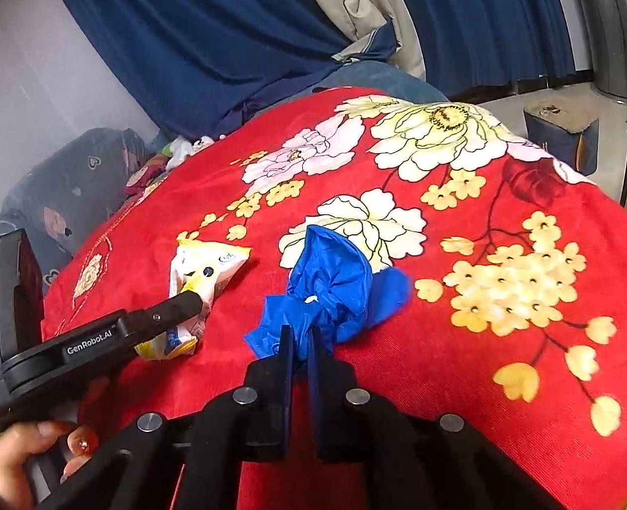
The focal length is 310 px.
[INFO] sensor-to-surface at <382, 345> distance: 5.7 inches
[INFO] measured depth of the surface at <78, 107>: 53.7 inches
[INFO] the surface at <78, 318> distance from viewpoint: 13.5 inches
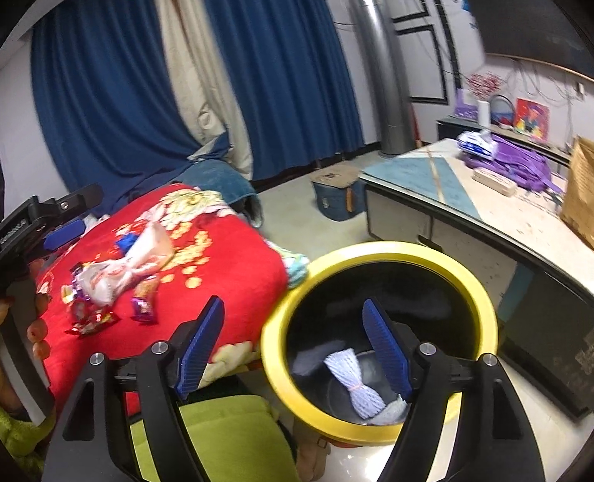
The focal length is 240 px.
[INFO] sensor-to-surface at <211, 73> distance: 52.4 inches
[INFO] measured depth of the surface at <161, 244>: 11.5 inches
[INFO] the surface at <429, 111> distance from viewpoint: 69.8 inches
